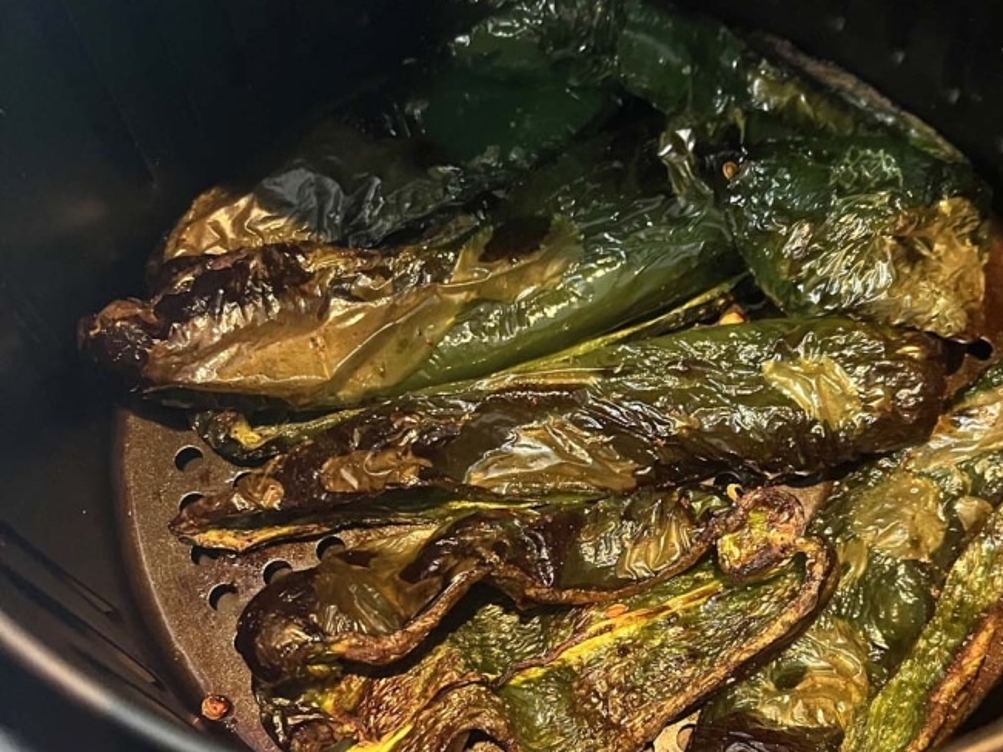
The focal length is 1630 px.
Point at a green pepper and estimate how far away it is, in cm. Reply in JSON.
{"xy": [604, 426], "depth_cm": 30.2}
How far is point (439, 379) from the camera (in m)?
0.315
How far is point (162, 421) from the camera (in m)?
0.328
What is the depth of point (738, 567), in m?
0.294
